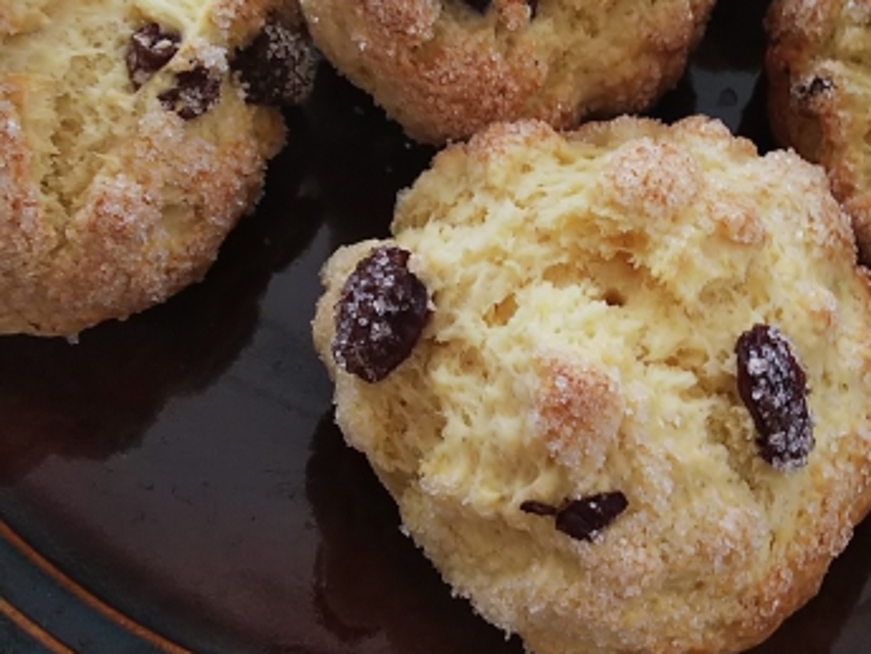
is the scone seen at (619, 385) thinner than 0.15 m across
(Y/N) Y.
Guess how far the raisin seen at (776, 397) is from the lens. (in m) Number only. 0.237
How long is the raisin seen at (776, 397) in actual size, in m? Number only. 0.017
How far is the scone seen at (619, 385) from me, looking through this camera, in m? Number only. 0.233
